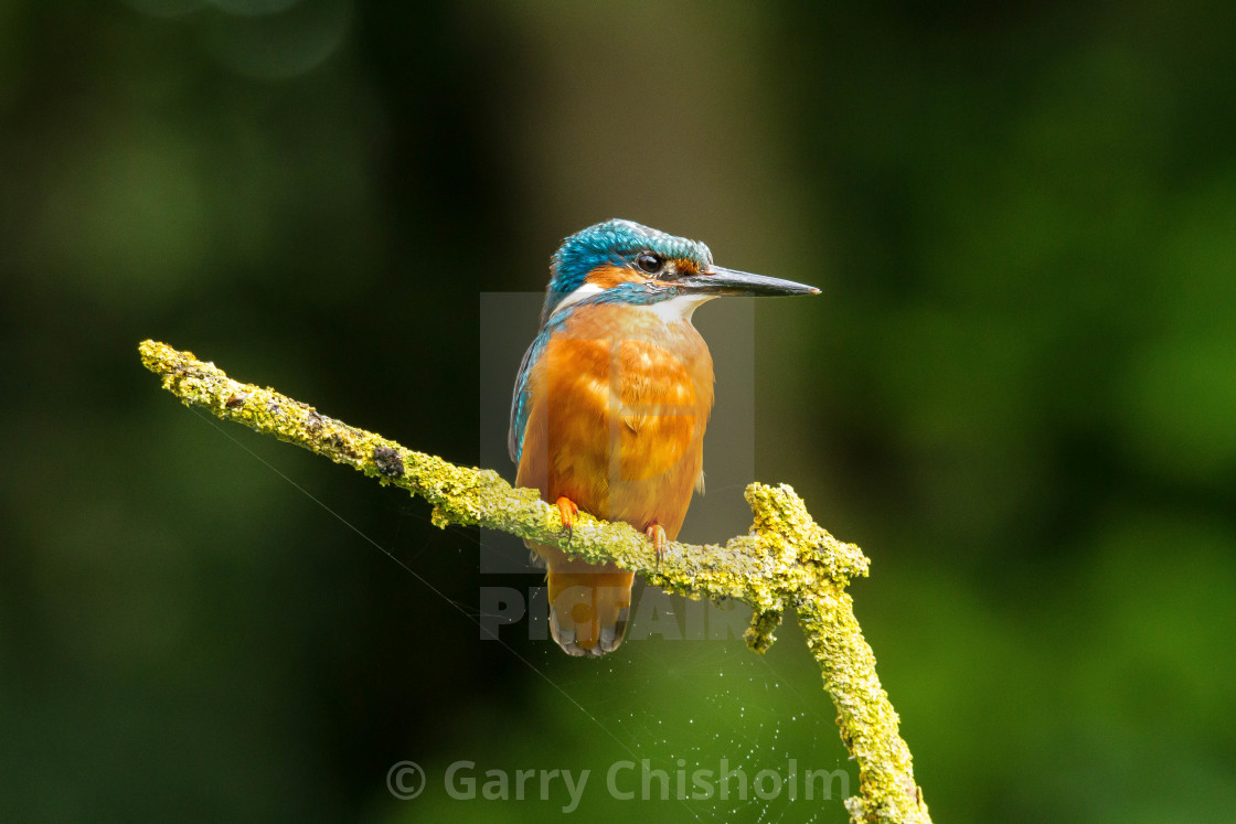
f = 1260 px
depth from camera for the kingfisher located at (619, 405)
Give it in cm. 34.5 cm, roughly.
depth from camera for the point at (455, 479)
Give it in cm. 28.0 cm, roughly.
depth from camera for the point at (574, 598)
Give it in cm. 36.7 cm, roughly.
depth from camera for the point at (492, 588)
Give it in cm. 32.8 cm, roughly.
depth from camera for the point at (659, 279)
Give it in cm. 34.4 cm, roughly.
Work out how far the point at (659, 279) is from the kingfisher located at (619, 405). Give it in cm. Roughly 3.6 cm in a straight line.
